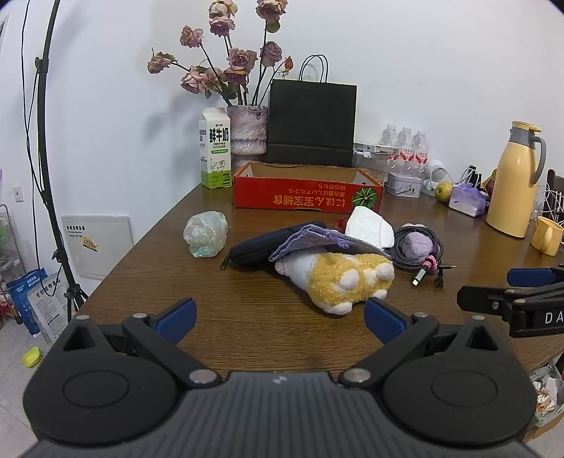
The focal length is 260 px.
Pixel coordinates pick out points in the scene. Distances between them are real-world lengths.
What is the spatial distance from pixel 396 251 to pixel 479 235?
0.33m

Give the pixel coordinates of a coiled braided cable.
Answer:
(420, 259)

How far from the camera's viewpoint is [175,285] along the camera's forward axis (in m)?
0.30

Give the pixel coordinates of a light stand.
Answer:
[42, 141]

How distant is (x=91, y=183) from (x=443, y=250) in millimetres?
1208

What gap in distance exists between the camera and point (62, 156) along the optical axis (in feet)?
2.69

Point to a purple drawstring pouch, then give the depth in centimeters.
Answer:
(310,241), 27.7 centimeters

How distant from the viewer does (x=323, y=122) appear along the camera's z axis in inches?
28.12

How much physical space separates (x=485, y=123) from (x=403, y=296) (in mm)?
1011

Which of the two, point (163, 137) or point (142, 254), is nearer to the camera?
point (142, 254)

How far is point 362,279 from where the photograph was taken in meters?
0.26

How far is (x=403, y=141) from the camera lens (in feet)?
2.71

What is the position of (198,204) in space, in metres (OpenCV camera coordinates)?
(-0.195, -0.072, 0.603)

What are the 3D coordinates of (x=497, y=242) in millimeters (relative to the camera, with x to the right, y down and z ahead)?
(519, 19, 473)

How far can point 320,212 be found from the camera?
22.62 inches

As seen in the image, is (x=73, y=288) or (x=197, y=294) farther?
(x=73, y=288)

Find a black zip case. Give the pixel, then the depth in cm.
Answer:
(261, 247), 32.7 cm

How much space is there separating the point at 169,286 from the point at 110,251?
929 mm

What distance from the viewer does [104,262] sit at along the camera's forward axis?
101.3cm

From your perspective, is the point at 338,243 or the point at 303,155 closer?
the point at 338,243

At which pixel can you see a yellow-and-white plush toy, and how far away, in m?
(338, 278), 0.246 m

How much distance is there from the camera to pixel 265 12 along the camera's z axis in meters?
0.44

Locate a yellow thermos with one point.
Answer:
(516,180)
